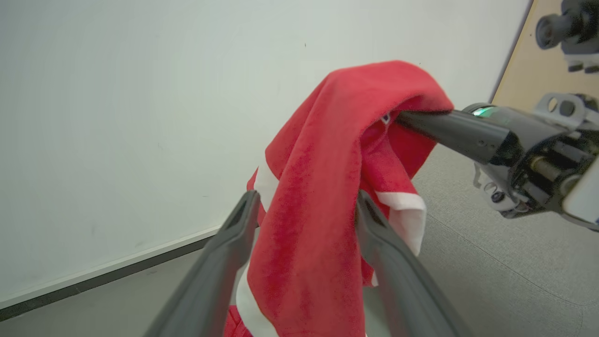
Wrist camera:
Give me the depth of the spot at (139, 147). Tell me briefly.
Answer: Looks like 536 millimeters.
What's the depth to the clothing at (327, 154)? Tell me briefly.
Answer: Somewhere near 112 millimeters.
depth from camera for the spot at (207, 37)
Tell me briefly.
Answer: Approximately 506 millimeters.
Work out how far the clothing at (327, 154) is from the spot at (479, 263). Tell me briefly.
Answer: Roughly 451 millimeters.
